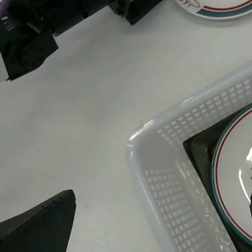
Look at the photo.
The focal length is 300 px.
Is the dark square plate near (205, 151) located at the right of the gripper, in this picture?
Yep
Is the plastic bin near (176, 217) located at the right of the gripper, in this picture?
Yep
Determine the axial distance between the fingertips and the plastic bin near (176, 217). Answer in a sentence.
To be level with the plastic bin near (176, 217), the gripper must still advance 11.0 cm.
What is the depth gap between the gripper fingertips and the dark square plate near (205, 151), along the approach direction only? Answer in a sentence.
The remaining forward travel before the fingers are even with the dark square plate near (205, 151) is 19.4 cm.
